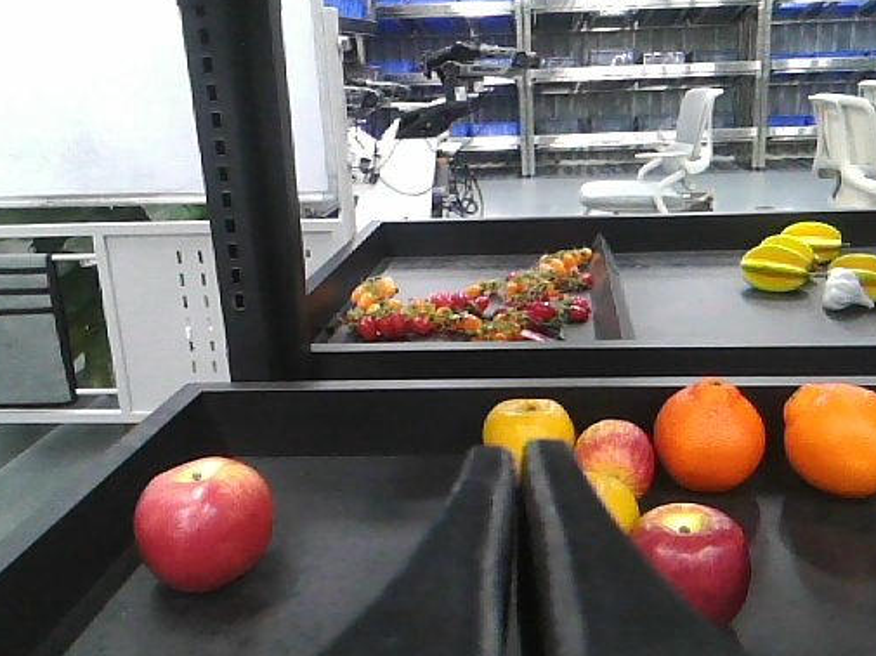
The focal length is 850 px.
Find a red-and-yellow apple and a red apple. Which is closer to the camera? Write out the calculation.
Red-and-yellow apple: pixel (611, 445), depth ~ 70.1 cm
Red apple: pixel (202, 512), depth ~ 59.0 cm
Depths: 59.0 < 70.1
Closer: red apple
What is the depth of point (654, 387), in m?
0.791
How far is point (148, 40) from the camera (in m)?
1.570
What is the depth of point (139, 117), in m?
1.603
